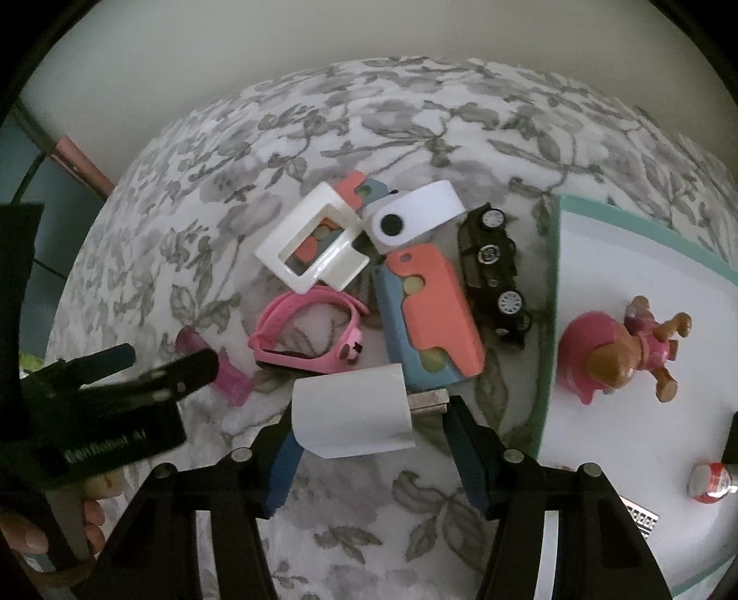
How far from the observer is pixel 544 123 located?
16.2cm

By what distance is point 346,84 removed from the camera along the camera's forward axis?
0.850ft

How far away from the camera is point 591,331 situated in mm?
92

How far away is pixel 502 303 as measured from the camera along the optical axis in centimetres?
11.1

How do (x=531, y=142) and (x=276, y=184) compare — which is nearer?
(x=531, y=142)

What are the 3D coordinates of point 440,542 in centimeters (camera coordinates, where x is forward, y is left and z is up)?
(10.9, -3.3, -10.9)

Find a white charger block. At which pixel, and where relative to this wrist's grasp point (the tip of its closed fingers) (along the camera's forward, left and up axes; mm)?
(353, 418), offset (-38, 8, 5)

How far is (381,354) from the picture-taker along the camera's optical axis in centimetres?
14.7

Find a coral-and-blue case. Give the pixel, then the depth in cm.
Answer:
[429, 319], 12.7 cm

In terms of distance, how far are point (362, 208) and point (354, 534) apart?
0.18 meters

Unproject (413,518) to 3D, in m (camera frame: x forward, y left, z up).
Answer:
(0.117, -0.020, -0.096)

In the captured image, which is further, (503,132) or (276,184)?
(276,184)

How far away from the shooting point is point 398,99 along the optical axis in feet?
0.72

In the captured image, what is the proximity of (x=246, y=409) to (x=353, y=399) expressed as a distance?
3.82 inches

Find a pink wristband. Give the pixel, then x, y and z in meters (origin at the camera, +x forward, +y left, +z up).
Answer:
(305,337), at (0.161, 0.040, -0.007)

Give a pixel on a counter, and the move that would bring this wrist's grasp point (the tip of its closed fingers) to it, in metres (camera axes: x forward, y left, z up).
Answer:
(369, 531), offset (-0.010, 0.004, -0.070)

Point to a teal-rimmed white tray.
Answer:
(549, 323)

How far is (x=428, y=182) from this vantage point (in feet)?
0.57

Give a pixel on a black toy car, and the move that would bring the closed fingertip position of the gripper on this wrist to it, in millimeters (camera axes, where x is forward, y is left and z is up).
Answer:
(494, 273), offset (-12, -52, 60)

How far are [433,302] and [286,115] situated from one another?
1.008 feet

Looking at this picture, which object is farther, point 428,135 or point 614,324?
point 428,135

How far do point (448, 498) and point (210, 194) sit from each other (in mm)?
318

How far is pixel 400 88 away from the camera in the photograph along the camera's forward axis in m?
0.23
